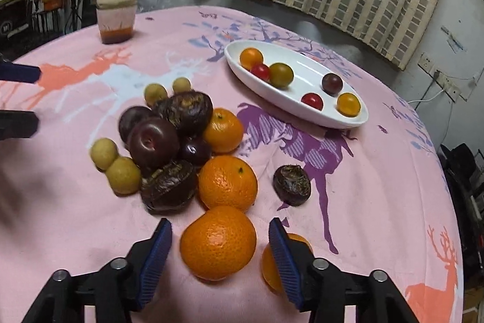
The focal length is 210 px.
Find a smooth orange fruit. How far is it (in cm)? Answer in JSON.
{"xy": [223, 133], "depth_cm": 17.8}
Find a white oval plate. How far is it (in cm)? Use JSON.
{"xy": [309, 72], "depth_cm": 37.1}
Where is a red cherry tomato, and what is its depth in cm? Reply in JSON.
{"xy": [313, 100], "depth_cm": 24.8}
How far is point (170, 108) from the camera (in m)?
0.17
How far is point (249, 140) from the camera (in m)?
0.21
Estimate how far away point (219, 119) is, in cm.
17.8
